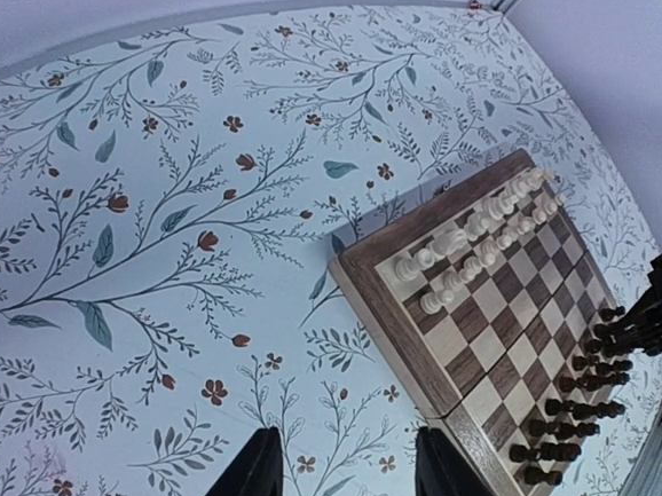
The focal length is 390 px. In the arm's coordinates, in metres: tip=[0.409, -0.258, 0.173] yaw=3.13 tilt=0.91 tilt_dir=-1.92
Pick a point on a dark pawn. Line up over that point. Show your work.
Dark pawn: pixel (536, 475)
Going straight down, the gripper lands at: (251, 418)
Offset right in the picture ~ 0.224 m
Offset up in the picture ~ -0.061 m
Picture right, in the arm's axes = (cos(yaw), sin(yaw)) = (cos(3.13), sin(3.13)) = (-1.000, 0.012)
Picture up, in the arm's axes = (-sin(yaw), cos(yaw)) = (-0.012, -1.000)
Move = offset right * picture right + offset up * picture up = 0.224 * (-1.000, 0.012) + (-0.061) * (-0.012, -1.000) = (-0.223, 0.064) m
Goal = tip + move = (0.409, -0.258) + (-0.223, 0.064) = (0.186, -0.194) m
Distance to move = sqrt((-0.223)**2 + 0.064**2) = 0.232 m
Already lined up (within 0.02 m)? 0.232 >= 0.02, so no
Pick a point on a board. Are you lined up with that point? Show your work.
Board: pixel (480, 364)
Going straight down, the gripper lands at: (251, 418)
Offset right in the picture ~ 0.172 m
Offset up in the picture ~ 0.039 m
Picture right, in the arm's axes = (cos(yaw), sin(yaw)) = (cos(3.13), sin(3.13)) = (-1.000, 0.012)
Picture up, in the arm's axes = (-sin(yaw), cos(yaw)) = (-0.012, -1.000)
Move = offset right * picture right + offset up * picture up = 0.172 * (-1.000, 0.012) + 0.039 * (-0.012, -1.000) = (-0.172, -0.037) m
Goal = tip + move = (0.409, -0.258) + (-0.172, -0.037) = (0.237, -0.295) m
Distance to move = sqrt((-0.172)**2 + (-0.037)**2) = 0.176 m
Lined up (within 0.02 m)? 0.176 >= 0.02, so no
